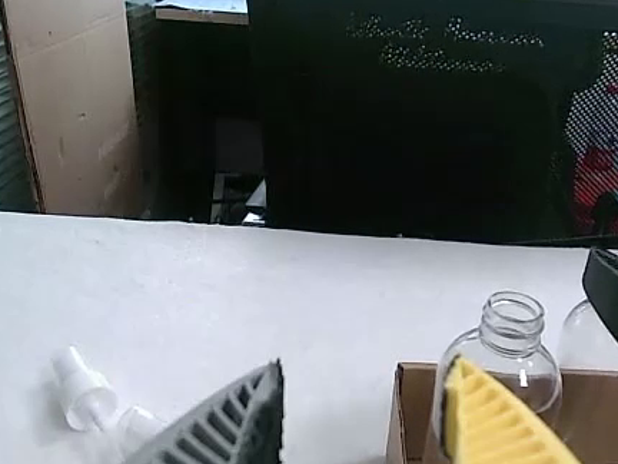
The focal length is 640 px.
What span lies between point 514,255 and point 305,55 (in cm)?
30.6

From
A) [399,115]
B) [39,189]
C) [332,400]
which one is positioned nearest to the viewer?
[332,400]

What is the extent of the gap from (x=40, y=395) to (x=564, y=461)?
36.8 centimetres

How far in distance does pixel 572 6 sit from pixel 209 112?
1686 mm

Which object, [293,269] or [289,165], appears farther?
[289,165]

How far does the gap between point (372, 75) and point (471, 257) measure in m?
0.233

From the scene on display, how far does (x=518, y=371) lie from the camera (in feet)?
0.791

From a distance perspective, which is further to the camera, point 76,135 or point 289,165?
point 76,135

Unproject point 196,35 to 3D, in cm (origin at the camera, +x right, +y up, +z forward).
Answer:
(-35.1, 61.6, 205.1)

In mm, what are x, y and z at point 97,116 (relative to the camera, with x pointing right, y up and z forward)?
(-507, 277, 1582)

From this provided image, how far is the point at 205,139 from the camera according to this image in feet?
7.268

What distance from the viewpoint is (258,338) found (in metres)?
0.451

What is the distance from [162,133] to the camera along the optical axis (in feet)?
6.570

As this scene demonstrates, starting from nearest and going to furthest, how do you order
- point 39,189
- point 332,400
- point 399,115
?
point 332,400, point 399,115, point 39,189

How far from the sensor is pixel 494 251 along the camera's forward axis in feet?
1.872

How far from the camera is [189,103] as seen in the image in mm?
2144

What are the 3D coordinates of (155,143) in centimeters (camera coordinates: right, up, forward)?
(-45.6, 26.1, 194.5)

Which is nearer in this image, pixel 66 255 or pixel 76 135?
pixel 66 255

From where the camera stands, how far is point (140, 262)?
0.538 meters

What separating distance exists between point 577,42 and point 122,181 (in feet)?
4.460

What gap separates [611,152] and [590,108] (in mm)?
63

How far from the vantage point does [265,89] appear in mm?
747

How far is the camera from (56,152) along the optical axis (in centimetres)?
143.8
